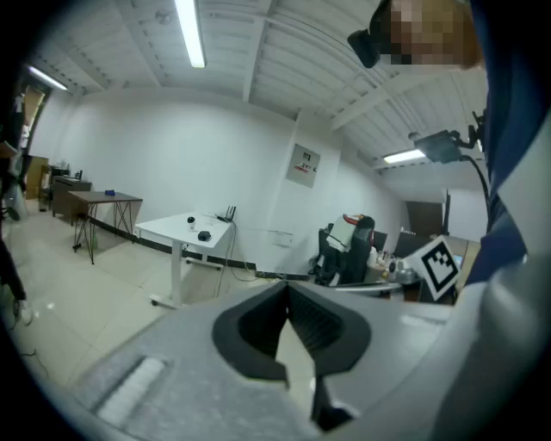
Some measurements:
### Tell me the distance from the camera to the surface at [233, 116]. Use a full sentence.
In this image, the depth of the surface at [233, 116] is roughly 1.63 m.

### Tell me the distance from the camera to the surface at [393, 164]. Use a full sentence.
In this image, the depth of the surface at [393, 164] is roughly 2.22 m.

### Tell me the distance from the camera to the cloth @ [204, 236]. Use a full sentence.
In this image, the depth of the cloth @ [204, 236] is roughly 0.80 m.

